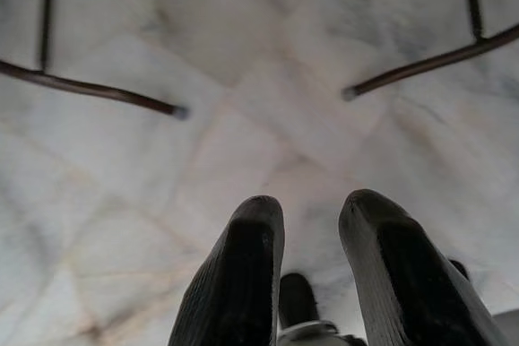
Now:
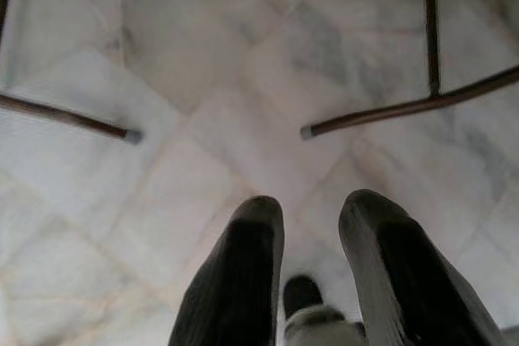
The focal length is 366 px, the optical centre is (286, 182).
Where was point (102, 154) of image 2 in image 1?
[151, 132]
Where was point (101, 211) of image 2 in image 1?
[156, 186]
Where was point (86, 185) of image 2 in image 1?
[139, 164]
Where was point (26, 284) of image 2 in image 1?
[92, 262]
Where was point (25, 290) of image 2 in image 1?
[92, 268]
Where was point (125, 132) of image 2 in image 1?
[172, 108]
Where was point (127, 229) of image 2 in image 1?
[183, 202]
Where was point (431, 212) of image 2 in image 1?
[476, 162]
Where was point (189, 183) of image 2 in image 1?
[239, 153]
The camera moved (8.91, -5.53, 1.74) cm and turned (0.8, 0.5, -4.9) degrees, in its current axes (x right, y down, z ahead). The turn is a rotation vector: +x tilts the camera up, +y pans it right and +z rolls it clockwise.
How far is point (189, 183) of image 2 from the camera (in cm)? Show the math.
Same point in image 1: (239, 153)
Lens distortion: small
Corrected for the turn = (239, 153) rotated by (-0.8, -0.5, 4.9) degrees = (238, 154)
Parallax in x = 238 - 189 = 49 px
Pixels from centre = 238 - 286 = -48 px
Depth = (focal length · move right - pixels from centre · move ahead) / parallax = (366 · 8.91 - (-48) · 1.74) / 49 = (3261.06 - (-83.52)) / 49 = 3344.58 / 49 = 68.3 cm
